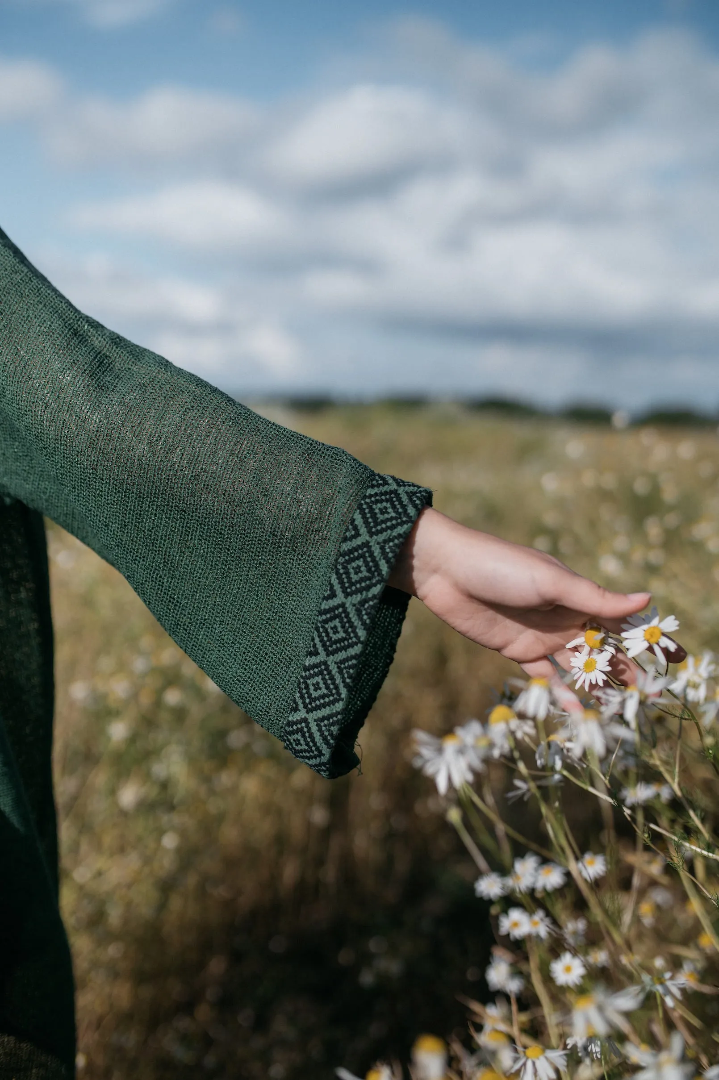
The estimate for the length of the flared sleeve cuff at (x=354, y=631) is 19.0 centimetres.
The camera sees the flared sleeve cuff at (x=354, y=631) at a depth of 71.0 centimetres.
